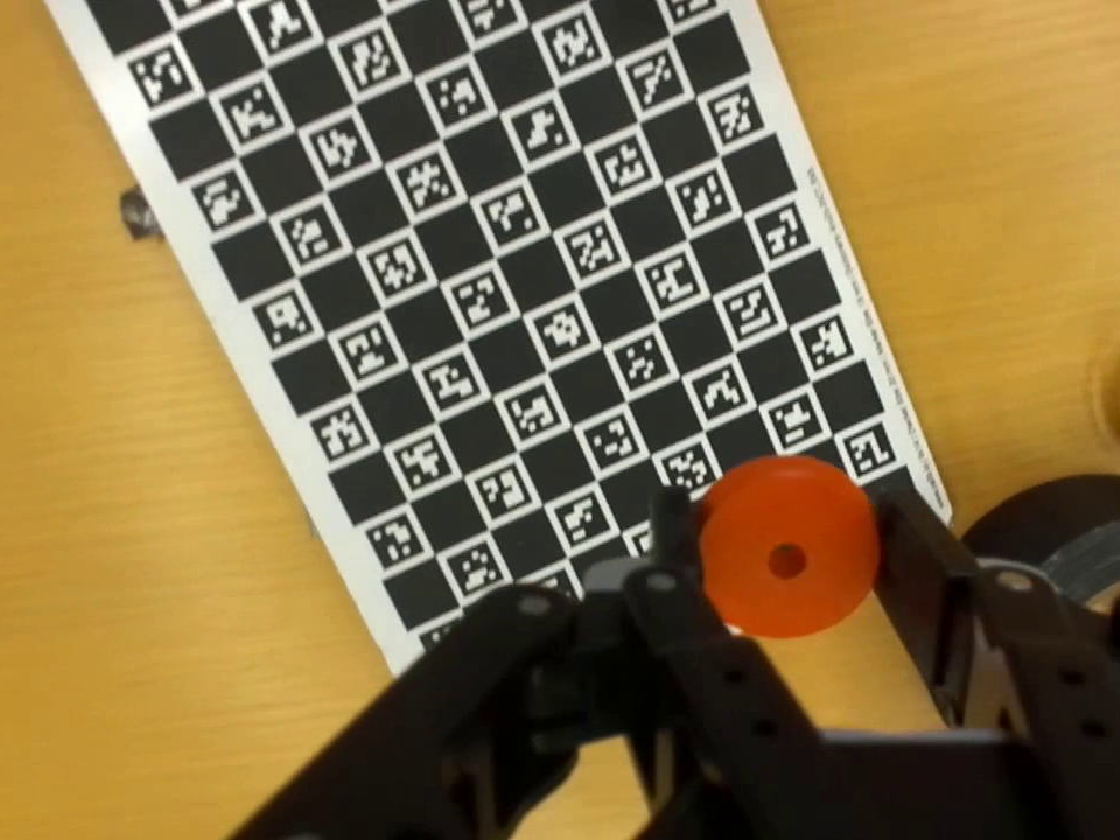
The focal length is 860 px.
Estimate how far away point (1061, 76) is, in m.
0.284
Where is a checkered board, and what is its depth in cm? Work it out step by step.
Location: (485, 190)
Edges: (232, 361), (807, 139)
Size in the image = sqrt((807 - 232)^2 + (361 - 139)^2) = 616 px
Real size: about 19.9 cm
Distance = focal length * real size / size in the image = 860 * 19.9 / 616 = 27.8 cm
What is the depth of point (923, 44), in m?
0.282
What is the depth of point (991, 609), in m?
0.119
